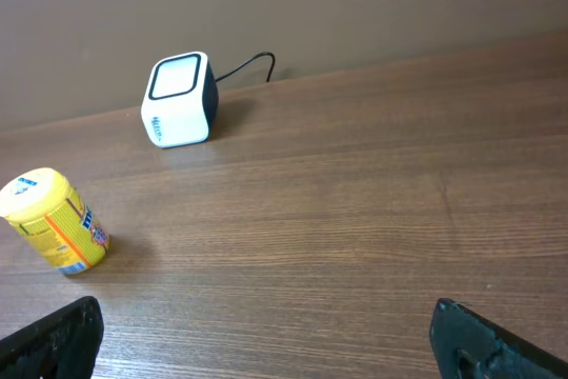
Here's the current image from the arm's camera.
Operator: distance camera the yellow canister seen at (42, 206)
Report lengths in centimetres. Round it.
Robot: Approximately 28 centimetres
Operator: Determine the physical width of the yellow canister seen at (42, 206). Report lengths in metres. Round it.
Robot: Approximately 0.06 metres
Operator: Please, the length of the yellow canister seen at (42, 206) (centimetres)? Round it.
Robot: Approximately 10 centimetres
